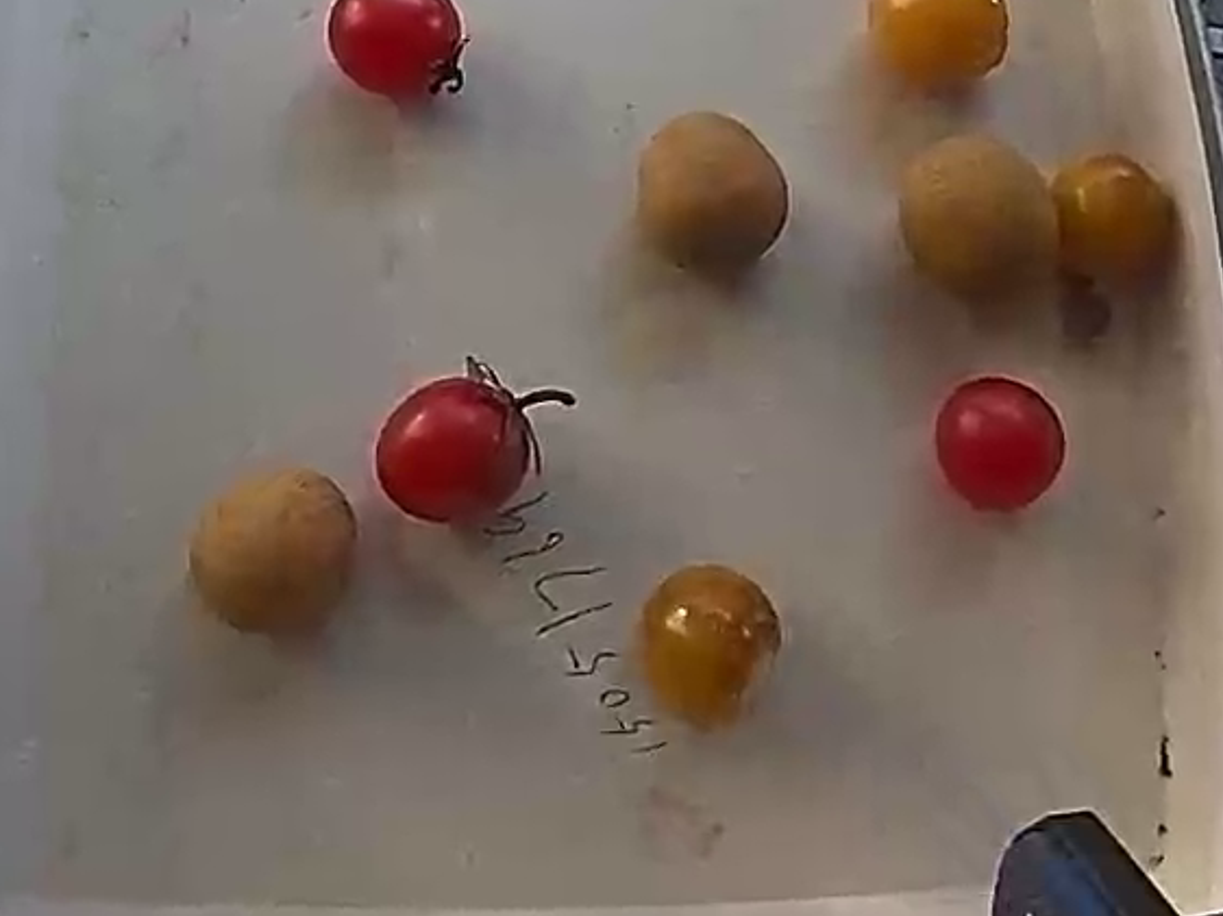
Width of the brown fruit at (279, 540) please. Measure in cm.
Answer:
2.5
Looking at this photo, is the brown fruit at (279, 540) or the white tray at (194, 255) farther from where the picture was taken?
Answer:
white tray
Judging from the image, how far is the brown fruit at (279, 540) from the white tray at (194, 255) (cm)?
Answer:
6.0
